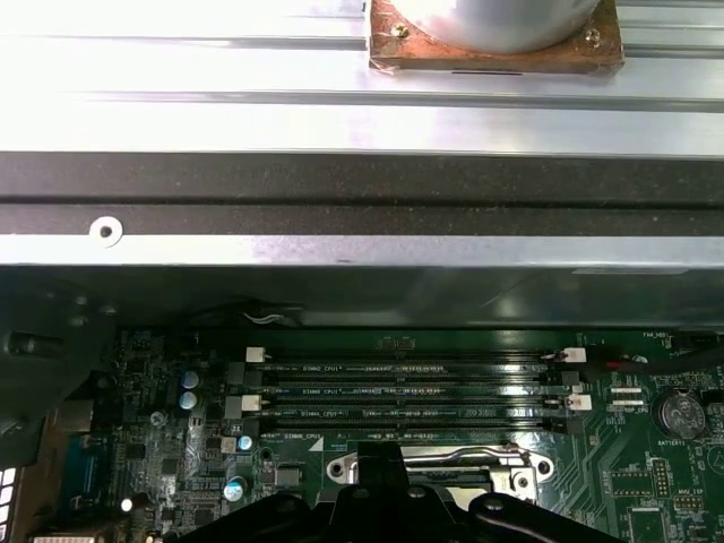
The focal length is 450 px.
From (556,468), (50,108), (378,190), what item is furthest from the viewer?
(50,108)

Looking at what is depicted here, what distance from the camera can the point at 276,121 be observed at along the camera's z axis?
26.6 cm

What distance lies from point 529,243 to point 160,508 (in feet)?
0.65

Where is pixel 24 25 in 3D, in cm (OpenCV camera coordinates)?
(-20.9, -15.6, 27.4)

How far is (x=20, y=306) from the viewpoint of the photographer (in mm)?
124

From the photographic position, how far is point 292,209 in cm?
7.1

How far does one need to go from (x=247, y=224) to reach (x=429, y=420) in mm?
161

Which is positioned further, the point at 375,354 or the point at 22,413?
the point at 375,354

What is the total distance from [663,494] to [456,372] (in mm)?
108

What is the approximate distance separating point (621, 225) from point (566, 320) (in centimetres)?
14.2

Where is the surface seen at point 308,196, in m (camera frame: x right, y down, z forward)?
(-0.009, -0.013, 0.070)

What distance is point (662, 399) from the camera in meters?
0.21

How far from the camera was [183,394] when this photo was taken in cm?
19.9

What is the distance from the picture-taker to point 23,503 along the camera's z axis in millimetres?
164

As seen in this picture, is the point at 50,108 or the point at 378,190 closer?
the point at 378,190

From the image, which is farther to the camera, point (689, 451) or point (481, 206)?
point (689, 451)

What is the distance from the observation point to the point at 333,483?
0.650 feet

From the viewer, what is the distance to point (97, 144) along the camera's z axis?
0.26 metres

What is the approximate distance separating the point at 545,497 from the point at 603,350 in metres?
0.07

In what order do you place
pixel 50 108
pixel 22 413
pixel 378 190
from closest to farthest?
pixel 378 190
pixel 22 413
pixel 50 108

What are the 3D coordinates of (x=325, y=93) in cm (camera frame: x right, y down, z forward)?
(-2.3, -11.2, 27.1)

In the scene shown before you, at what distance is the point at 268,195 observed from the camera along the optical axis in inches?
2.76

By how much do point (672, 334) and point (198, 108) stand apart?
286 mm
